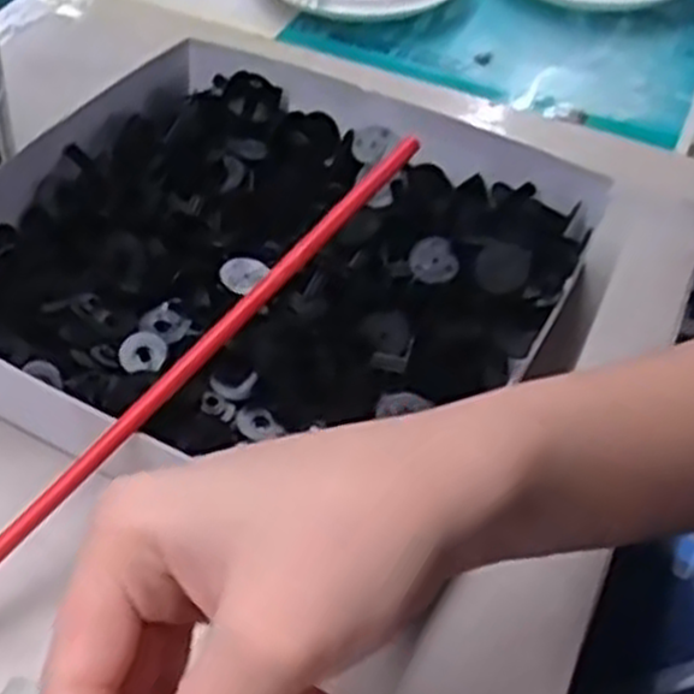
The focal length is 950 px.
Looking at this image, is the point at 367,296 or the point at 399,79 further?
the point at 399,79

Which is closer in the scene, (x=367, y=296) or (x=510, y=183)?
(x=367, y=296)

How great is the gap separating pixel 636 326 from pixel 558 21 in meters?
0.241

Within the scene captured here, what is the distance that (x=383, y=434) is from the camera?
0.200 meters

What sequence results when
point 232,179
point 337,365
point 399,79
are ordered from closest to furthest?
1. point 337,365
2. point 232,179
3. point 399,79

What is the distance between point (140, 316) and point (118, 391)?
0.034m

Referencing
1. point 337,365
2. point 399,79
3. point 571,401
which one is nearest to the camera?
point 571,401

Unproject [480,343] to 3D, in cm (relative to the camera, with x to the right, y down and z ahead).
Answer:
(4.8, -0.1, 35.5)

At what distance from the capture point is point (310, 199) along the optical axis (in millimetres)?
405

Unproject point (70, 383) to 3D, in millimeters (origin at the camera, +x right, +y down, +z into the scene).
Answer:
(-96, 12, 322)

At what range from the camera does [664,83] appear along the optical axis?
528mm

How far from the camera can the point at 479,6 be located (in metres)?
0.566

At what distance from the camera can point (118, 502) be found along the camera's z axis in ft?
0.624

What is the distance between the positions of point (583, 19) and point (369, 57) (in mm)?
136

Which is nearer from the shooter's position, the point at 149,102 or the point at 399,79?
the point at 149,102

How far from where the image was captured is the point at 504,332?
359 mm

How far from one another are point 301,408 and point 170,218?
96 mm

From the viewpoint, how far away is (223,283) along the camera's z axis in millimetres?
353

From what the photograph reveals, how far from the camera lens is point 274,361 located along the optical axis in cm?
34.1

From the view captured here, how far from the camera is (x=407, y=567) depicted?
18.1cm

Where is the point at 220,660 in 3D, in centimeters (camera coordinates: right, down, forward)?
(-2.3, 5.7, 16.7)

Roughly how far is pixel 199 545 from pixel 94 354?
0.168 m

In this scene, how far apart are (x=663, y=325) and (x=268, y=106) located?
194mm
